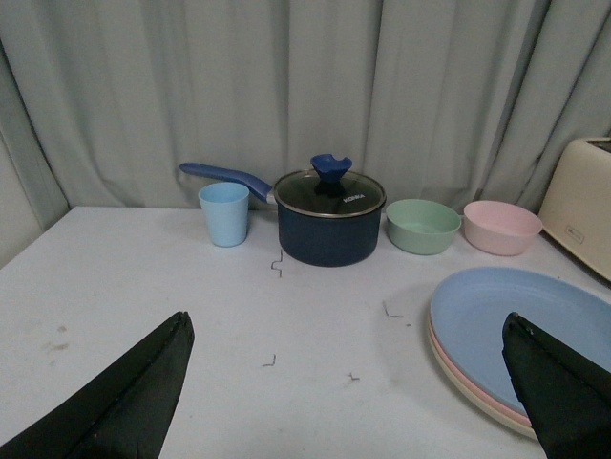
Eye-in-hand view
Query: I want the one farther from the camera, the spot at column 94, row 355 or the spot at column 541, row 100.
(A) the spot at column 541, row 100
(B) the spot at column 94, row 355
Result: (A)
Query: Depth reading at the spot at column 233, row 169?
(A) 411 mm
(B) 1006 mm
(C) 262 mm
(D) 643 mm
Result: (D)
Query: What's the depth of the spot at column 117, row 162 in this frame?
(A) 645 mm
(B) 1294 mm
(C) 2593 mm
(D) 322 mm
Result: (A)
